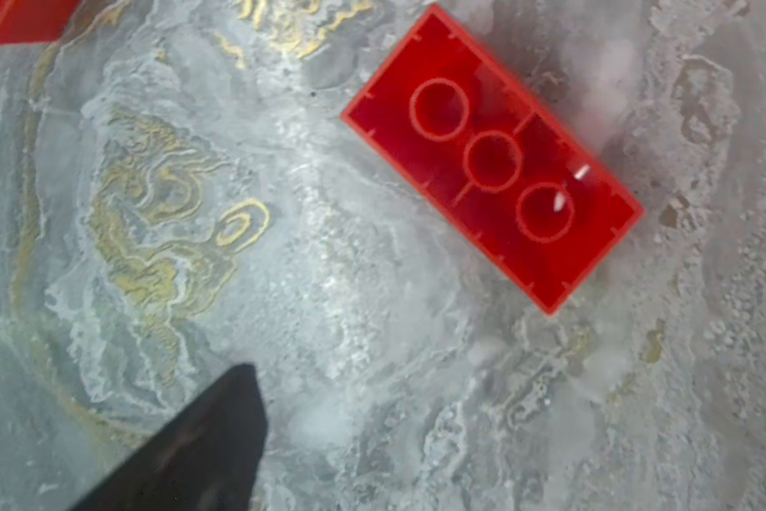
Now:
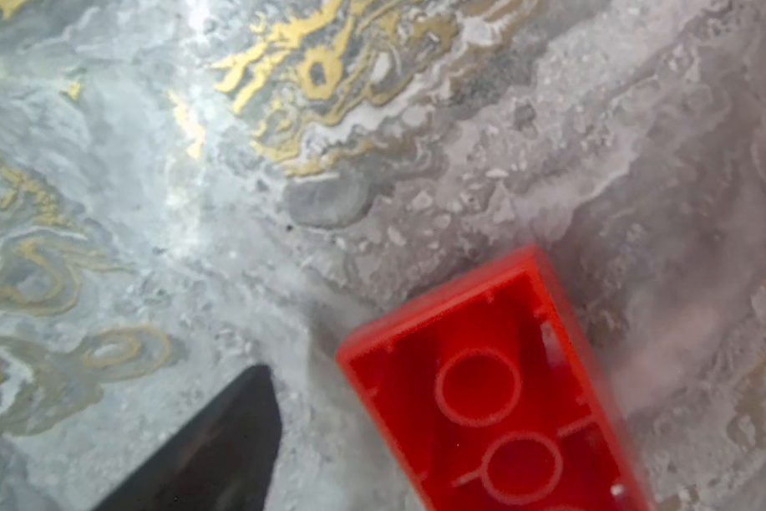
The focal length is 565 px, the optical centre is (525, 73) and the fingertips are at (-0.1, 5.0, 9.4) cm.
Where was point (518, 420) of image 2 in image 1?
[476, 125]
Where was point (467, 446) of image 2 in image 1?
[451, 159]
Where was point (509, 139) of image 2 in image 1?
out of view
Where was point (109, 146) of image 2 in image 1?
[191, 82]
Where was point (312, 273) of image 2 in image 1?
[338, 121]
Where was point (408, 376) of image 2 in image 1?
[390, 116]
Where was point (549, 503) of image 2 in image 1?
[524, 183]
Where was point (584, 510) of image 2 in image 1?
[552, 182]
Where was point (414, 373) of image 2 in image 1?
[394, 112]
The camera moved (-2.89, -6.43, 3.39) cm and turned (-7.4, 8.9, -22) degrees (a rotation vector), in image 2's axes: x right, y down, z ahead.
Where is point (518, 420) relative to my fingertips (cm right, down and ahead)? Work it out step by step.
Same point in image 1: (476, 125)
Lens distortion: small
Without the rotation = (476, 125) rotated by (7.4, -8.9, 22) degrees = (385, 14)
Shift in y = 14 - 420 = -406 px
Pixels from centre = 14 - 73 = -59 px
Depth = (focal length * move down - pixels from centre * move ahead) / shift = (565 * (-6.43) - (-59) * 3.39) / (-406) = (-3632.95 - (-200.01)) / (-406) = -3432.94 / (-406) = 8.5 cm
Right of the camera ≈ -0.1 cm
Down from the camera ≈ 4.9 cm
Offset = (right, down, depth) - fingertips = (-0.1, 4.9, 8.5) - (-0.1, 5.0, 9.4) = (0.0, -0.1, -0.9) cm
Between the fingers? yes
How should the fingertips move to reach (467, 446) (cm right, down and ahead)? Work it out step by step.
Same point in image 1: (451, 159)
Lens distortion: small
Without the rotation = (451, 159) rotated by (7.4, -8.9, 22) degrees = (348, 37)
Shift in y = 37 - 446 = -409 px
Pixels from centre = 37 - 73 = -36 px
Depth = (focal length * move down - pixels from centre * move ahead) / shift = (565 * (-6.43) - (-36) * 3.39) / (-409) = (-3632.95 - (-122.04)) / (-409) = -3510.91 / (-409) = 8.6 cm
Right of the camera ≈ -0.9 cm
Down from the camera ≈ 5.3 cm
Offset = (right, down, depth) - fingertips = (-0.9, 5.3, 8.6) - (-0.1, 5.0, 9.4) = (-0.8, 0.3, -0.8) cm
Between the fingers? yes
